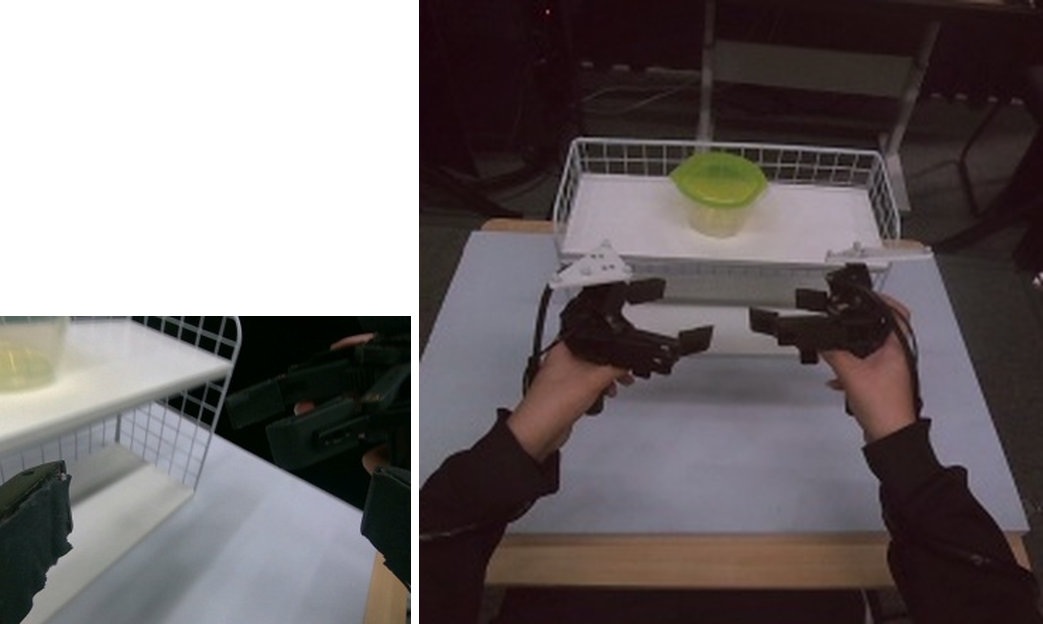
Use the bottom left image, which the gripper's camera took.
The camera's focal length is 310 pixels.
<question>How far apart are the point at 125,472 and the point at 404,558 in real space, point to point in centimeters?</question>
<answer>My estimate is 38.3 centimeters.</answer>
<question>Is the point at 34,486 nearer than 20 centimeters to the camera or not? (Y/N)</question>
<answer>Y</answer>
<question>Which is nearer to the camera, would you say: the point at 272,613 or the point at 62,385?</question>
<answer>The point at 62,385 sits closer.</answer>
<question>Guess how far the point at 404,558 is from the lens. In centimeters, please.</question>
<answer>It's roughly 8.1 centimeters from the lens.</answer>
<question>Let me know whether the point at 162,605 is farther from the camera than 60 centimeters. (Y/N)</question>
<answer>N</answer>
